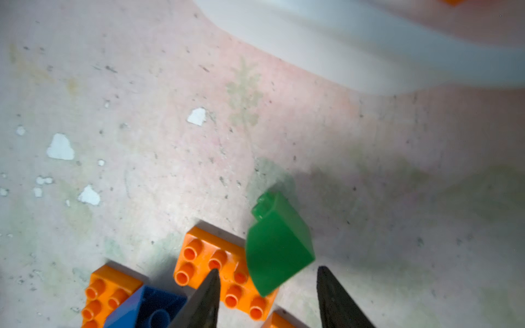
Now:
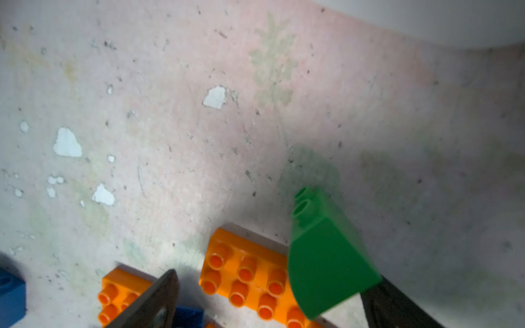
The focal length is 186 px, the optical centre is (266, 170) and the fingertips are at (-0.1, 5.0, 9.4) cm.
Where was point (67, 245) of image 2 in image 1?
[46, 244]
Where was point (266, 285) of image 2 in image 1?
[232, 276]
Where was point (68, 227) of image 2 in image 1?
[50, 226]
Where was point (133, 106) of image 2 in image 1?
[126, 118]
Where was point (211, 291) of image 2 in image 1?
[183, 281]
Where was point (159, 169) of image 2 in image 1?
[144, 173]
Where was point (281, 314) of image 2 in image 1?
[245, 303]
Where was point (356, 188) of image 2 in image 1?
[307, 193]
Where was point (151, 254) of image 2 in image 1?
[130, 252]
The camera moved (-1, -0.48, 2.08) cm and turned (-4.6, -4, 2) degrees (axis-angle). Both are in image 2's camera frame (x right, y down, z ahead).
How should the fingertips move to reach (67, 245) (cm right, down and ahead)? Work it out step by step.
In image 1: (46, 244)
Lens distortion: small
With the camera's turn undone = (46, 244) rotated by (4.6, 4, -2) degrees = (82, 229)
Disparity in y = 229 - 245 = -16 px
Pixels from centre = 229 - 170 = 59 px
Depth = (focal length * move down - pixels from centre * move ahead) / disparity = (186 * (-0.48) - 59 * 2.08) / (-16) = (-89.28 - 122.72) / (-16) = -212 / (-16) = 13.2 cm
Right of the camera ~ -14.3 cm
Down from the camera ~ 5.0 cm
Offset = (right, down, depth) - fingertips = (-14.3, 5.0, 13.2) - (-0.1, 5.0, 9.4) = (-14.2, 0.0, 3.8) cm
Would the fingertips close on that exact spot? no
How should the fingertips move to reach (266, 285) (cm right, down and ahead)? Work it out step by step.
In image 1: (232, 276)
Lens distortion: small
With the camera's turn undone = (232, 276) rotated by (4.6, 4, -2) degrees = (250, 257)
Disparity in y = 257 - 285 = -28 px
Pixels from centre = 257 - 170 = 87 px
Depth = (focal length * move down - pixels from centre * move ahead) / disparity = (186 * (-0.48) - 87 * 2.08) / (-28) = (-89.28 - 180.96) / (-28) = -270.24 / (-28) = 9.7 cm
Right of the camera ~ 0.0 cm
Down from the camera ~ 5.6 cm
Offset = (right, down, depth) - fingertips = (0.0, 5.6, 9.7) - (-0.1, 5.0, 9.4) = (0.1, 0.6, 0.3) cm
Would the fingertips close on that exact spot? yes
